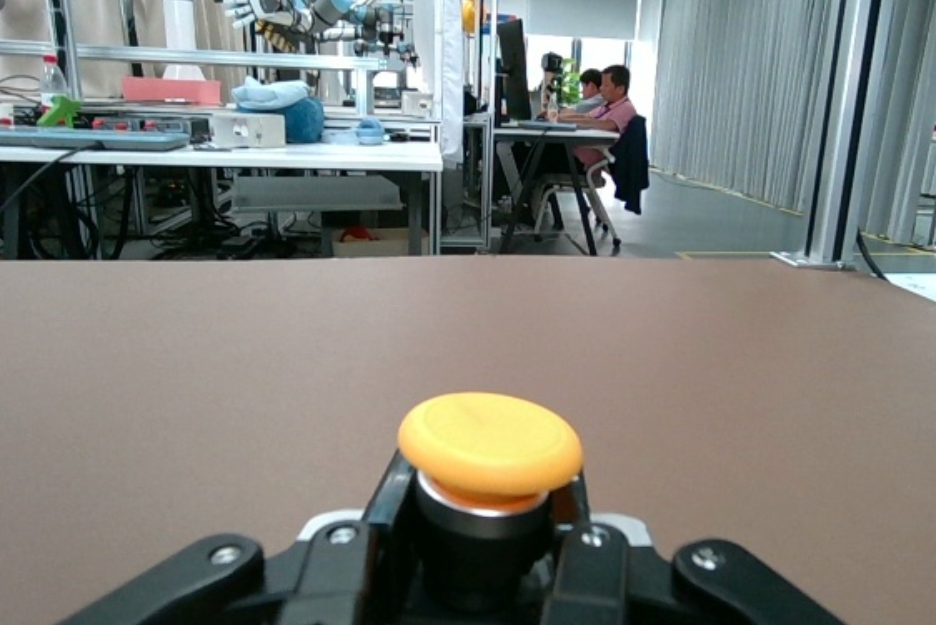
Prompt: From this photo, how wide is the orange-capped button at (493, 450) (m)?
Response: 0.037

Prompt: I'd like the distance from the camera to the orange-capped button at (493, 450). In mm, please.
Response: 127

